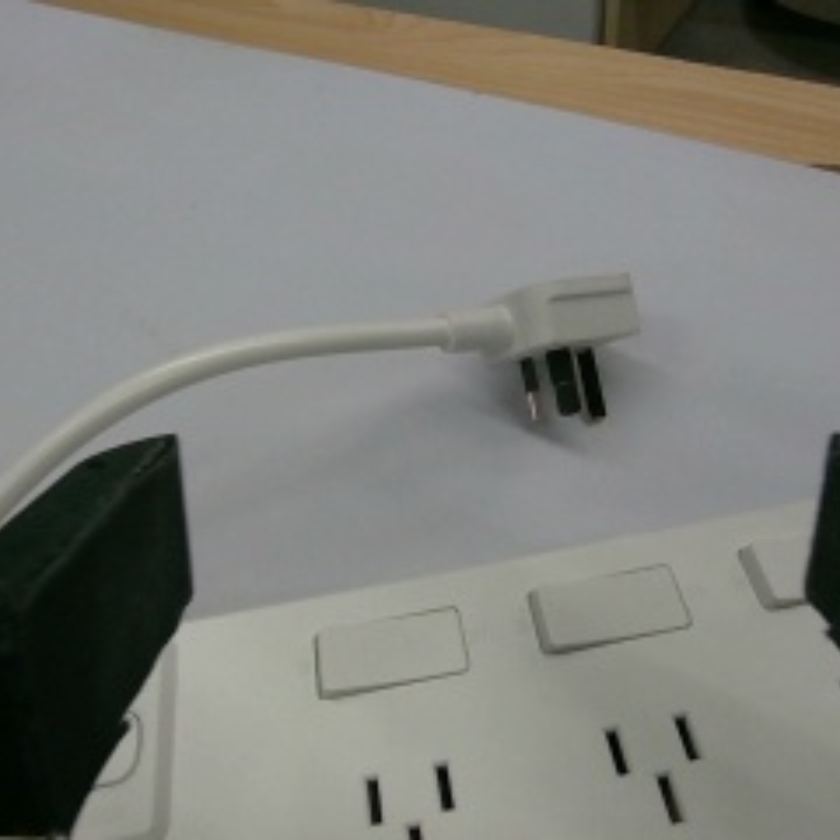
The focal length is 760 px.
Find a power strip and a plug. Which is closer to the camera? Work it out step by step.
Power strip: pixel (607, 691), depth ≈ 14.0 cm
Plug: pixel (575, 313), depth ≈ 18.9 cm
Depths: 14.0 < 18.9
Closer to the camera: power strip
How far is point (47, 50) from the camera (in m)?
0.406
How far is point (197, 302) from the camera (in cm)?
26.1
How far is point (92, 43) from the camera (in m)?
0.406
